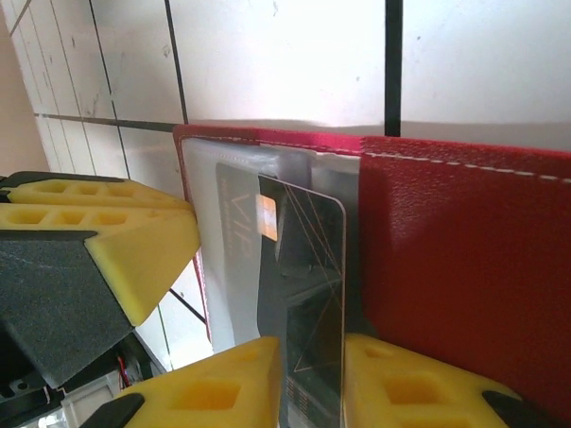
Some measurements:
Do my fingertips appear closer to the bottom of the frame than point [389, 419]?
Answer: No.
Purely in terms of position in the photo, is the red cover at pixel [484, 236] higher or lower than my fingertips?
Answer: Higher.
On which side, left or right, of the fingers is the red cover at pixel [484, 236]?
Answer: Right.
